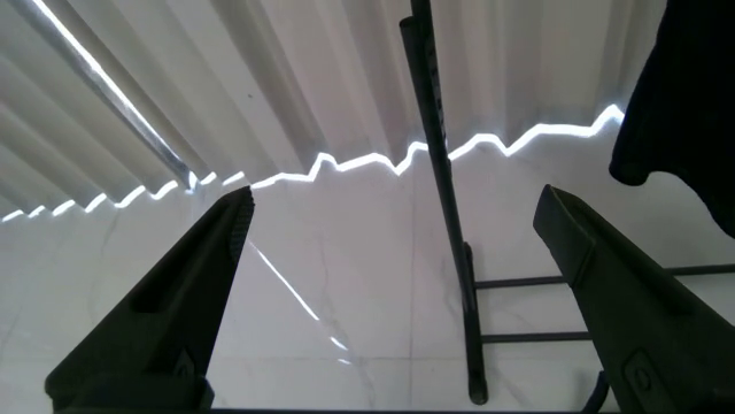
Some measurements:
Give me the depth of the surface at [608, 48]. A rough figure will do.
0.86 m
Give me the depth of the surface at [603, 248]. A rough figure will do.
0.19 m
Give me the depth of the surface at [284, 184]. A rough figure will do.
1.30 m
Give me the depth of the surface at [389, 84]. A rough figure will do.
0.99 m
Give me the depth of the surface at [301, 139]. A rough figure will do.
1.19 m
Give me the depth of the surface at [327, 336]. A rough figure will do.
0.98 m
